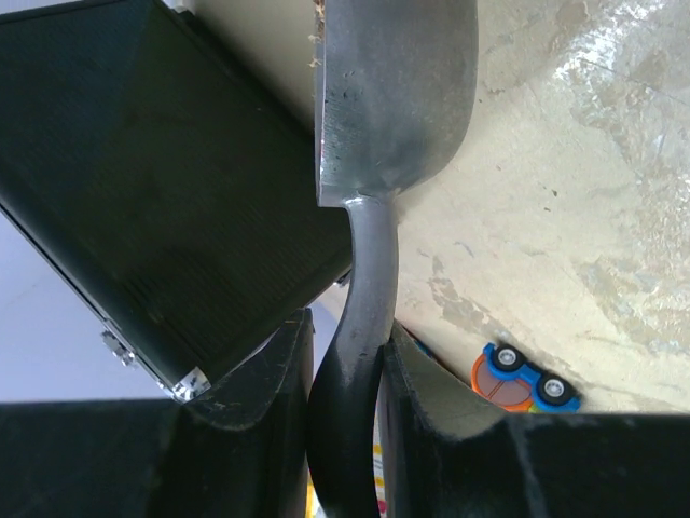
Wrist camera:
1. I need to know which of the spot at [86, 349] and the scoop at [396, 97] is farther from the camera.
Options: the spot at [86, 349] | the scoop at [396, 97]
the spot at [86, 349]
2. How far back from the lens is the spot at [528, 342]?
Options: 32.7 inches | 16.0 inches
16.0 inches
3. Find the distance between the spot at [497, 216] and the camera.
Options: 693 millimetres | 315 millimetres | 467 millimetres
315 millimetres
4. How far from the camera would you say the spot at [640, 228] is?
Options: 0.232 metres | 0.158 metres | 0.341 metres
0.232 metres
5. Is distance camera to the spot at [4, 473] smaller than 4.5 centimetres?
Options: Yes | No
Yes
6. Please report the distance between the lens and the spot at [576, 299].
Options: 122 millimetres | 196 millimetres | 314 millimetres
314 millimetres
